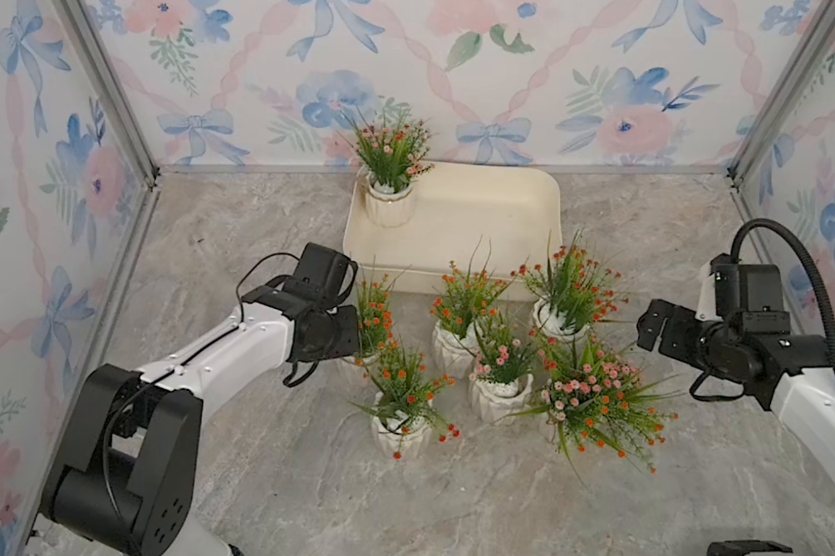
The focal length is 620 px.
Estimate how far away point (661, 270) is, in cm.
109.2
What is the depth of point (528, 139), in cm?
122.3
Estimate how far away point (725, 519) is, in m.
0.83
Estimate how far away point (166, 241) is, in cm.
112.6
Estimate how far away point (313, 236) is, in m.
1.13
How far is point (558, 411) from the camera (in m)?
0.76
